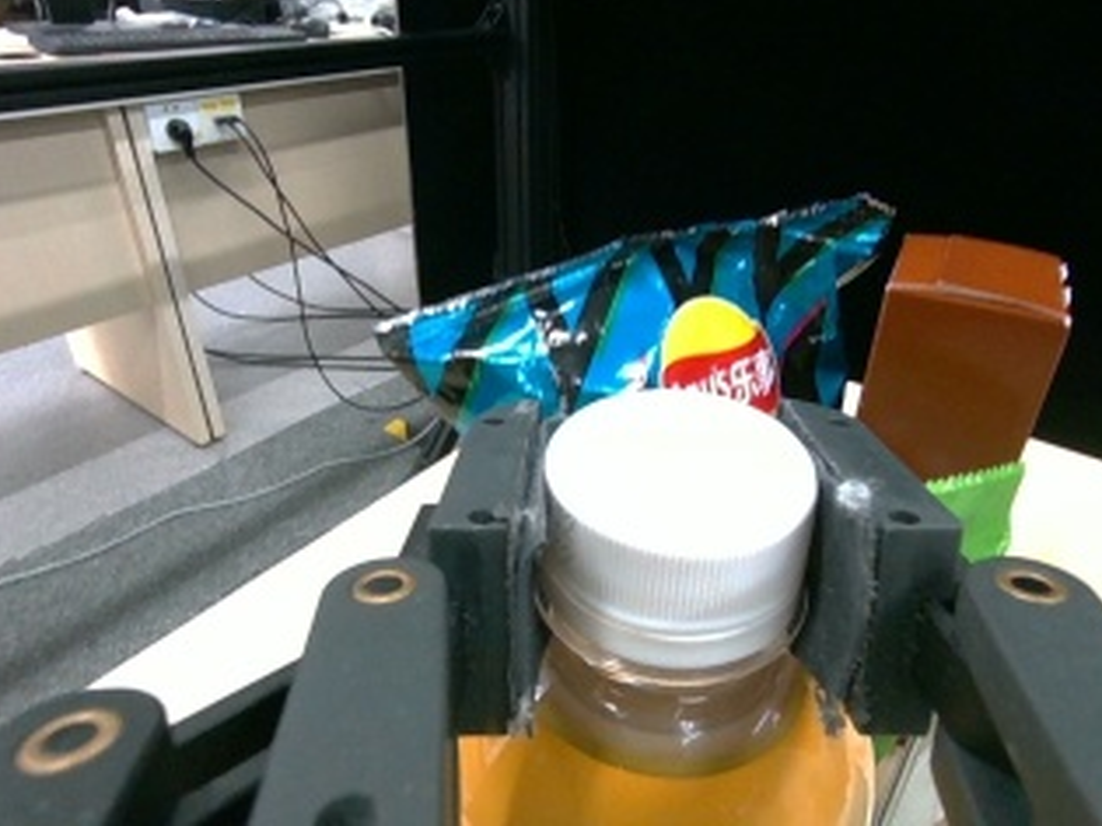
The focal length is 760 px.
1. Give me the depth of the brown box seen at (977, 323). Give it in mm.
211 mm
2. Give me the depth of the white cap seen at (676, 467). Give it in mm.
84 mm
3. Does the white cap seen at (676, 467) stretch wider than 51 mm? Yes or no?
no
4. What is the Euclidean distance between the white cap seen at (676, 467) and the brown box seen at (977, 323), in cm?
16 cm
